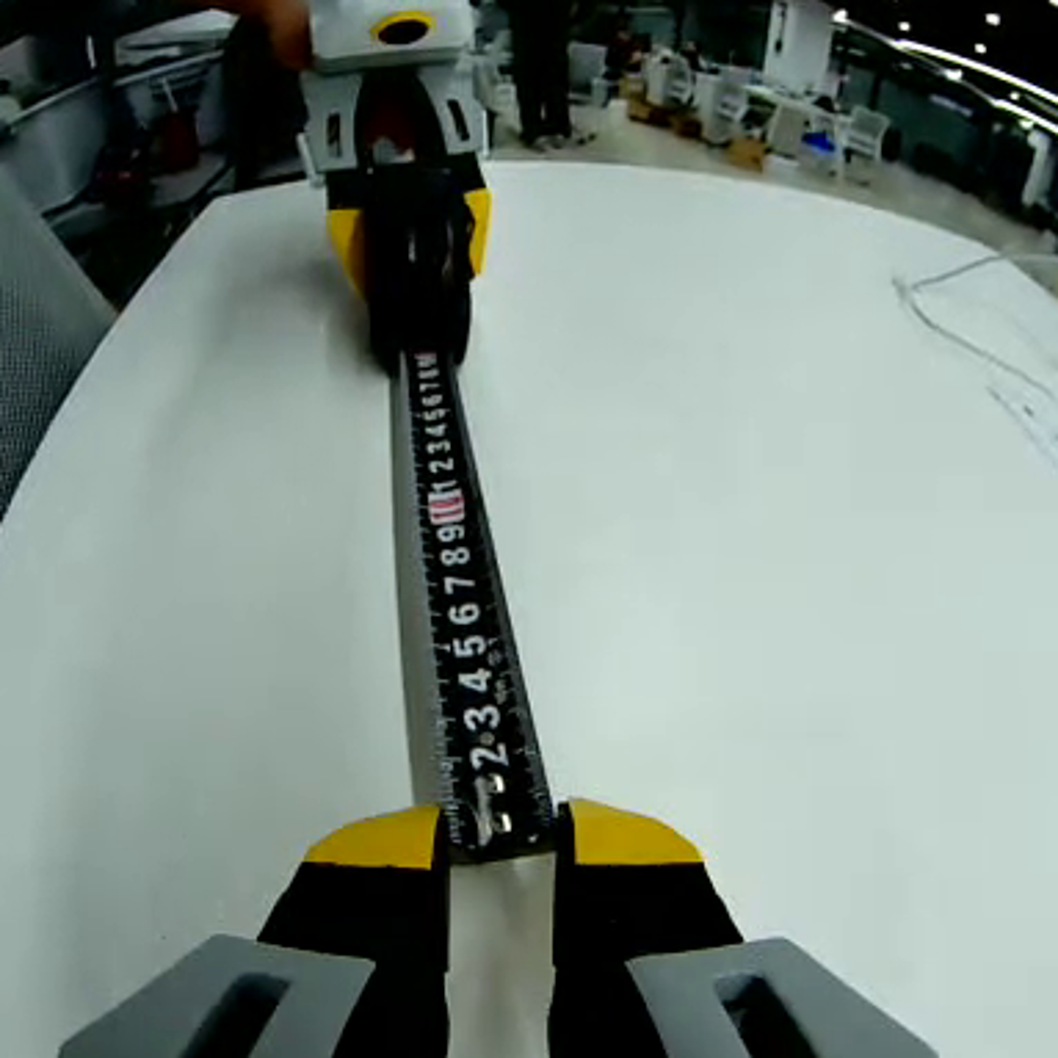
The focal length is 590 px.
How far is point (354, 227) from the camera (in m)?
0.264
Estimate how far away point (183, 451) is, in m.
0.220
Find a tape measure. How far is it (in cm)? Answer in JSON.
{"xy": [493, 794], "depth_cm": 11.9}
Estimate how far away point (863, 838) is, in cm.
12.0
